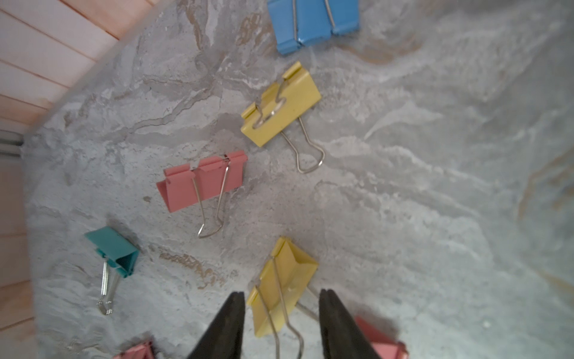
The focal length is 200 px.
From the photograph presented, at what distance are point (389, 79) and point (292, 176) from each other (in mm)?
75

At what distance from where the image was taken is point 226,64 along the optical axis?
154 mm

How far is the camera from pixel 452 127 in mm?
99

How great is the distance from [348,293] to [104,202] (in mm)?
246

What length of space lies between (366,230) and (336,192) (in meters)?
0.026

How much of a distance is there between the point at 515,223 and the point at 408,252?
4.5 cm

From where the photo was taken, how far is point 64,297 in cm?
23.7

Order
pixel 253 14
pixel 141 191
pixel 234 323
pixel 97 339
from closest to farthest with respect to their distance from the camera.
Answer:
pixel 234 323
pixel 253 14
pixel 141 191
pixel 97 339

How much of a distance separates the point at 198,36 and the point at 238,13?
0.127 feet

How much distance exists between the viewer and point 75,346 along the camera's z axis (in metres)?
0.224

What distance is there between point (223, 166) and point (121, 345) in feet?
0.681

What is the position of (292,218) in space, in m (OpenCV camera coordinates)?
(0.007, 0.021, 0.130)

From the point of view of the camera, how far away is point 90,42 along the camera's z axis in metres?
0.227

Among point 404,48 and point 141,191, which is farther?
point 141,191

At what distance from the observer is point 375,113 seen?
11.3cm

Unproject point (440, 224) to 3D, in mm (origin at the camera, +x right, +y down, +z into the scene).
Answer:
(79, 19, 100)

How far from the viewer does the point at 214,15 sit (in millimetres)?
160

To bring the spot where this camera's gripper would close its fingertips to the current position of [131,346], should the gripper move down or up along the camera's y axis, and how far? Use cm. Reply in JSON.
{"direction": "down", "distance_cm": 9.3}

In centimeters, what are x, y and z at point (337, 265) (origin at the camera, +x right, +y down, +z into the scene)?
(3.3, 4.5, 11.8)

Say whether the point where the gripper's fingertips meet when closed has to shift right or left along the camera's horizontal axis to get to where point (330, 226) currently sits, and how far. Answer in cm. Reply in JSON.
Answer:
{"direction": "right", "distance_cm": 2.9}

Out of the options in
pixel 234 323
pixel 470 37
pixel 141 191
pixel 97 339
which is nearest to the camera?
pixel 234 323

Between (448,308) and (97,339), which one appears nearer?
(448,308)

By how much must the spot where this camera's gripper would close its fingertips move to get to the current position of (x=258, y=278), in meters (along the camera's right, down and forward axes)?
(-0.017, 0.011, 0.043)

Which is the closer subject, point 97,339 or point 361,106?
point 361,106

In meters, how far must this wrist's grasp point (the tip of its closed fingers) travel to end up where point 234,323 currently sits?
0.028

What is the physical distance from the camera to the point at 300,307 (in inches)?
4.93

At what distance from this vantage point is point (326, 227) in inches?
4.78
